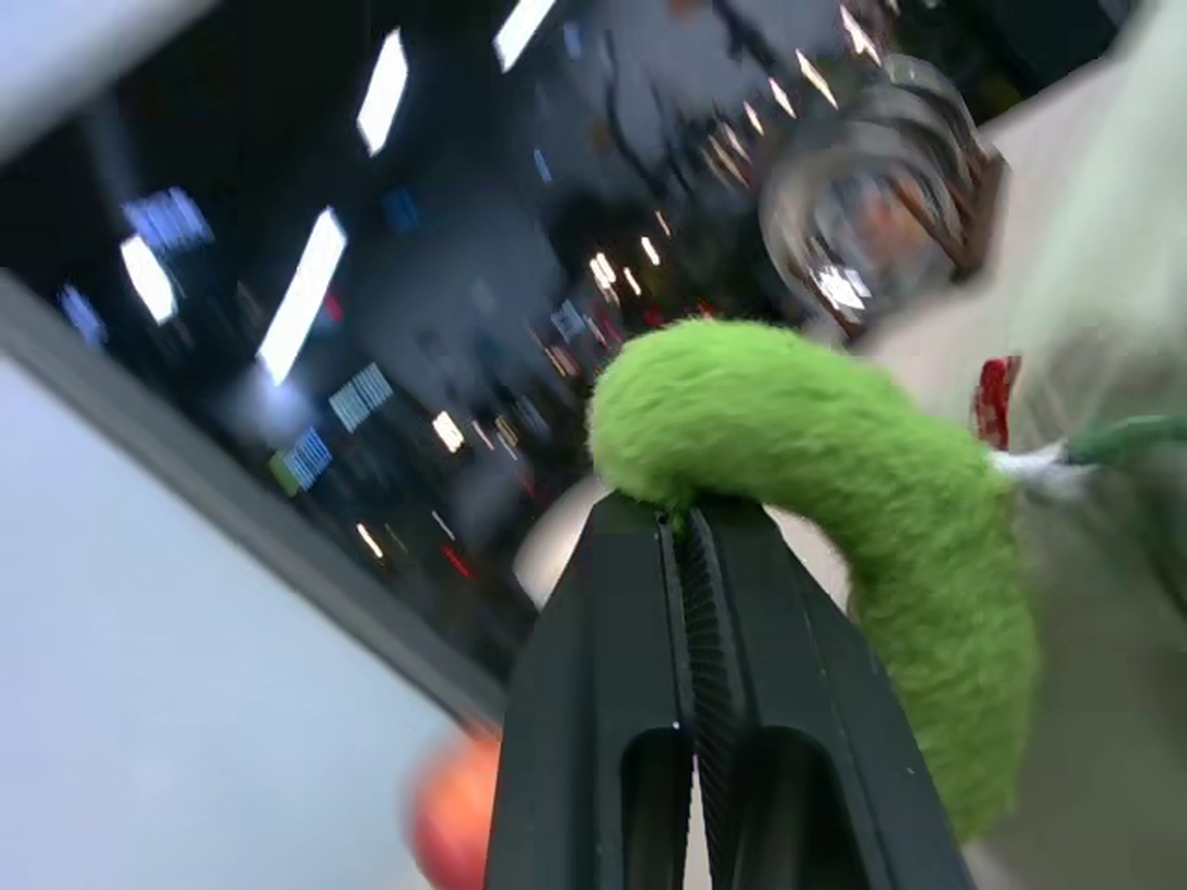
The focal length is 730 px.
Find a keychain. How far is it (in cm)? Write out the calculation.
Location: (891, 483)
Opposite edges: (663, 329), (1030, 702)
Size in the image = √((1030 - 663)² + (702 - 329)²) = 523 px
Real size ≈ 6.3 cm
Depth = focal length · real size / size in the image = 730 · 6.3 / 523 = 8.8 cm
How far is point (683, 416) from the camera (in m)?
0.082
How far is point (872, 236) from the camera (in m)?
0.561
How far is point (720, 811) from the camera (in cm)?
6.5
